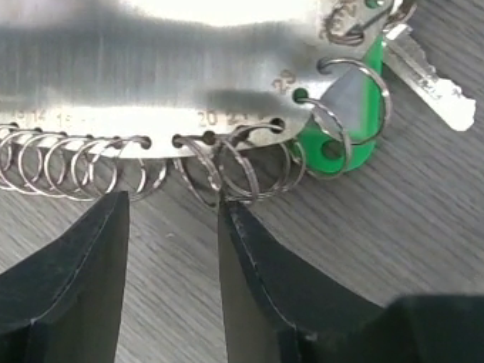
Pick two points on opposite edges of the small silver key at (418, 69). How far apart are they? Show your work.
Actual size ~ 3.1 cm
Edge pixels: (385, 31), (469, 126)
Size in pixels = sqrt((469 - 385)**2 + (126 - 31)**2) = 127 px
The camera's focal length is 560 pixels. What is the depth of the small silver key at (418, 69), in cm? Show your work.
Depth = focal length * actual size / size in pixels = 560 * 3.1 / 127 = 13.7 cm
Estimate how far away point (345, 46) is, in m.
0.133
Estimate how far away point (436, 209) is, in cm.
14.2
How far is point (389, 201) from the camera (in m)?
0.146
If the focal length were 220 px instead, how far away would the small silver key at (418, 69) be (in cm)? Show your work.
Depth = focal length * actual size / size in pixels = 220 * 3.1 / 127 = 5.4 cm
